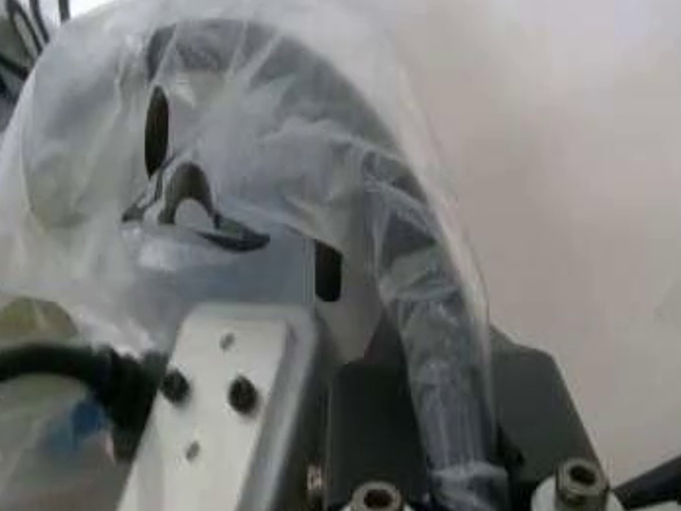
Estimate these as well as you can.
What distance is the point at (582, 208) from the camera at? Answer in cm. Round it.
~41 centimeters
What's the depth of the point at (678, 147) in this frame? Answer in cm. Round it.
~40 centimeters
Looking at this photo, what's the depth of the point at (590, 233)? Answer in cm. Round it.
~42 centimeters
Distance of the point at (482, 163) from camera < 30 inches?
Yes
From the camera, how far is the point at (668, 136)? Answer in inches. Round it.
~16 inches
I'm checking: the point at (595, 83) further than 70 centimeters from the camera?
No
